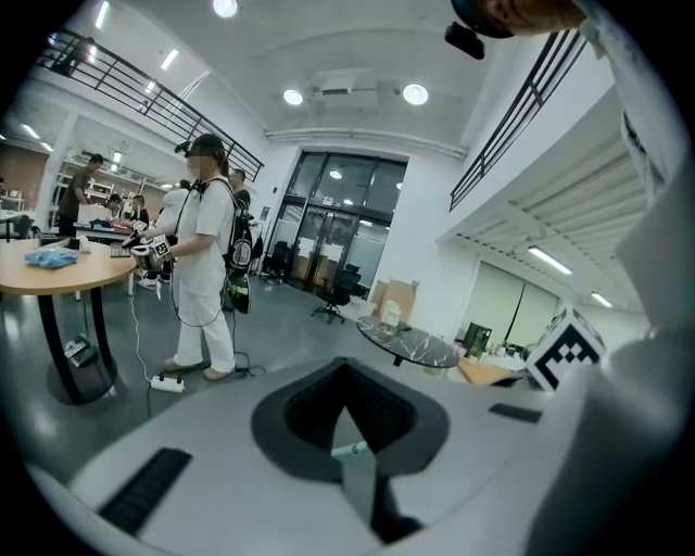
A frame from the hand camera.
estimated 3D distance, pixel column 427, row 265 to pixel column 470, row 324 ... 1.7m.
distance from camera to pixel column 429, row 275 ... 3.6m.
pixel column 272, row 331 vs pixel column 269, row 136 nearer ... Pixel column 272, row 331.
